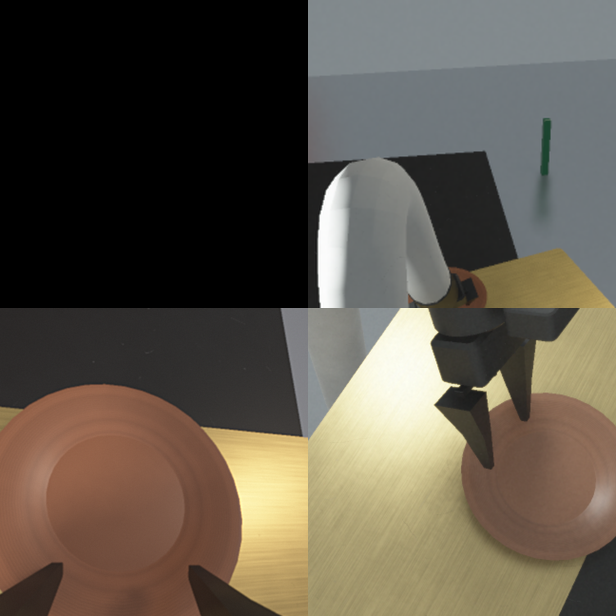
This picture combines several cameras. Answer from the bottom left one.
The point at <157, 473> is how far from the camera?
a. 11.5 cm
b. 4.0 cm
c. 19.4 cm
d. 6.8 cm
c.
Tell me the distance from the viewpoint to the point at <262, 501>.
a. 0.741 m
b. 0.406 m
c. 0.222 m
c.
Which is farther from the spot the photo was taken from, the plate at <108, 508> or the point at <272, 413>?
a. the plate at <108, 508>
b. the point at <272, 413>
b.
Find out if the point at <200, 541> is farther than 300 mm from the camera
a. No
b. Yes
a.
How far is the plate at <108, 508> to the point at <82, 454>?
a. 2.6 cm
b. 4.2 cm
b.
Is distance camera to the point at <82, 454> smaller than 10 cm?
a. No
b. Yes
a.
